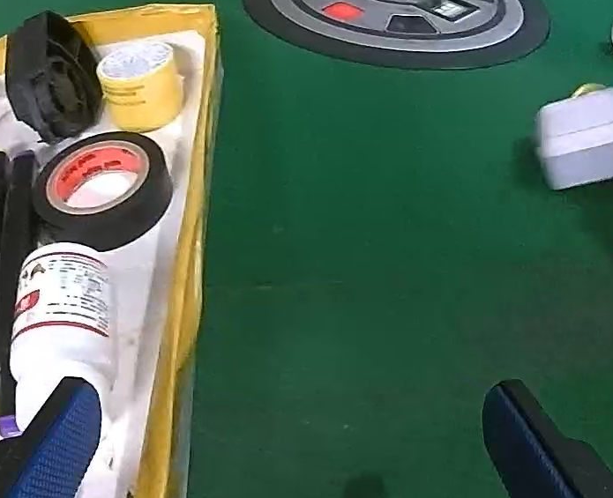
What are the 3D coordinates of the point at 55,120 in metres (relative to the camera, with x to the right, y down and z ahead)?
(-0.120, -0.061, 0.235)

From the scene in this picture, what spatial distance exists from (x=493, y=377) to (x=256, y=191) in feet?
0.416

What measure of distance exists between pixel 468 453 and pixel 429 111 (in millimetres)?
180

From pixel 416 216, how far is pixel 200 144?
9.6 centimetres

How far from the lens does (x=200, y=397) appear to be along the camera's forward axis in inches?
6.86

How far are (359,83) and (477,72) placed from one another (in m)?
0.075

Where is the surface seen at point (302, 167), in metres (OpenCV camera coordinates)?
(-0.002, -0.037, 0.246)

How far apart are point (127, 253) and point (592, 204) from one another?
0.686ft

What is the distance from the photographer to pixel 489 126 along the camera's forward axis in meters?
0.267

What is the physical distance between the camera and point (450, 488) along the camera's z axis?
0.153 m

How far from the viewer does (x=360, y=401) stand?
0.174 metres

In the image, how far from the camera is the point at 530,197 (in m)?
0.233

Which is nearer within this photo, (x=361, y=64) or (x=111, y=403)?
(x=111, y=403)

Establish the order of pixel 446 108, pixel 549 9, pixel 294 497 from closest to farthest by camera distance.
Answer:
pixel 294 497 → pixel 446 108 → pixel 549 9

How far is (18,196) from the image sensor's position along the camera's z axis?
215mm

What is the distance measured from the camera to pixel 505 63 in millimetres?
307

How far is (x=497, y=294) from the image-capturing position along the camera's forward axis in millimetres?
200

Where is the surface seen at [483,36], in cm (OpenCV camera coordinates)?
(11.9, -14.1, 32.8)

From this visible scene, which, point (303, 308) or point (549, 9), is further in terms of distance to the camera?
point (549, 9)

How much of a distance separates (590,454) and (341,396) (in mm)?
104

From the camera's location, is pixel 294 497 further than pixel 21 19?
No

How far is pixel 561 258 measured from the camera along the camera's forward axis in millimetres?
210

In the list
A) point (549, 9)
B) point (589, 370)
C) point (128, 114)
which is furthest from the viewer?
point (549, 9)
